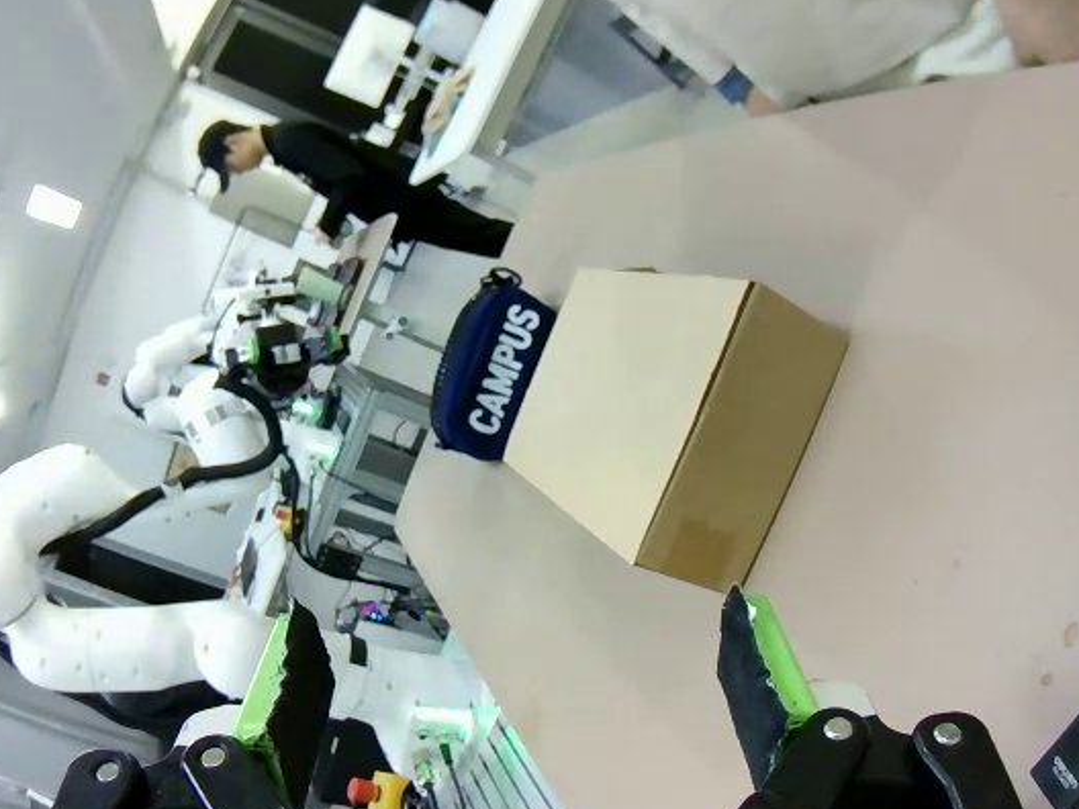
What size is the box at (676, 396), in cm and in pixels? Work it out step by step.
Real span ~ 18.0 cm
Endpoints: (614, 550), (724, 279)
Apparent span = sqrt((724 - 614)**2 + (550 - 279)**2) = 292 px
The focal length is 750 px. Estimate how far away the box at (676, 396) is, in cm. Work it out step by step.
Depth = focal length * real span / apparent span = 750 * 18.0 / 292 = 46.2 cm
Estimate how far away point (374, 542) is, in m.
2.631
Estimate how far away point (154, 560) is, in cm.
555.7
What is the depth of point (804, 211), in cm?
52.8
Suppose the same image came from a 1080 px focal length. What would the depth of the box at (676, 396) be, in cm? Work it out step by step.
Depth = focal length * real span / apparent span = 1080 * 18.0 / 292 = 66.6 cm
